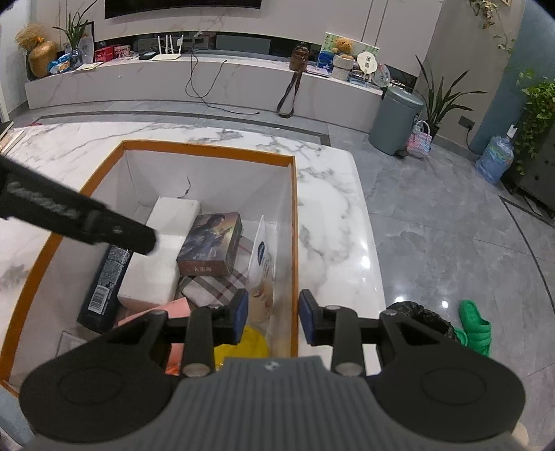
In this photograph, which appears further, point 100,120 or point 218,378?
point 100,120

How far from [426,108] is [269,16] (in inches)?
49.96

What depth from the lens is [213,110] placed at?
151.1 cm

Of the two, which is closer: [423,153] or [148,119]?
[148,119]

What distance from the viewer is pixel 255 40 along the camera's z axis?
57.31 inches

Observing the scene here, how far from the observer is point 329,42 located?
1361 mm

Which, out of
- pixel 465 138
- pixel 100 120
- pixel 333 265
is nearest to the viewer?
pixel 333 265

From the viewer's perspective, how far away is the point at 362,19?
1209mm

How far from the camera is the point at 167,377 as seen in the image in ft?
0.167

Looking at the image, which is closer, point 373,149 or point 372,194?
point 372,194

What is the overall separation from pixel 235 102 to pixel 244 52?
43.0 cm

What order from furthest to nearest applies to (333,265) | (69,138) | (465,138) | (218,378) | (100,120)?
(465,138), (100,120), (69,138), (333,265), (218,378)

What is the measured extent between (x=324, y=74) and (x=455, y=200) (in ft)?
3.786

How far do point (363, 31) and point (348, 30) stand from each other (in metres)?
0.102

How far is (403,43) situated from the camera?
1.275 meters

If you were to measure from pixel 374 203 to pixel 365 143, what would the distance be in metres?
0.596

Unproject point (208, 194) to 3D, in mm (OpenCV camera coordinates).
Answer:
(-83, -52, 331)

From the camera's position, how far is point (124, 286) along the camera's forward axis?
0.239 m

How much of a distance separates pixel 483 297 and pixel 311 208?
1.032 meters

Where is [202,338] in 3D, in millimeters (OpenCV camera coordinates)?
(-21, 31, 71)

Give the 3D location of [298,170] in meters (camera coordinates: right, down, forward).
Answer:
(0.048, -0.119, 0.472)

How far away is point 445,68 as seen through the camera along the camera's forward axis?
130.0 cm

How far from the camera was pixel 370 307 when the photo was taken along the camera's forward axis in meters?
0.306
